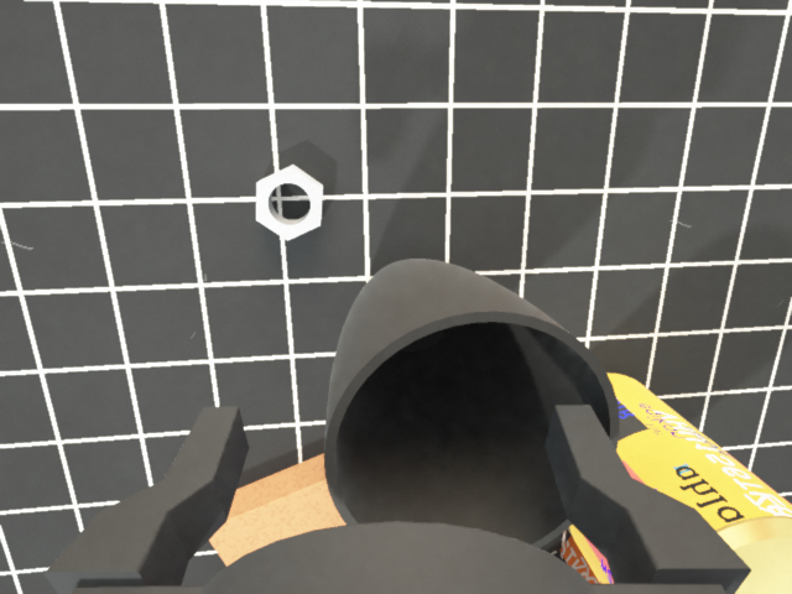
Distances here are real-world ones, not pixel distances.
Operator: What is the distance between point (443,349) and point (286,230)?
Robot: 9 centimeters
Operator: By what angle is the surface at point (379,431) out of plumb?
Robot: 7 degrees
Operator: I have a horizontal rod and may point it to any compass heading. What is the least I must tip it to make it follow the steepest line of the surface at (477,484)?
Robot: 87 degrees
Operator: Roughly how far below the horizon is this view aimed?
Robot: 71 degrees
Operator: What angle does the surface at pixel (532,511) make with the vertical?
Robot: 1 degree
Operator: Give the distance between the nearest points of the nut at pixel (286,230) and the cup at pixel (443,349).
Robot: 3 centimeters
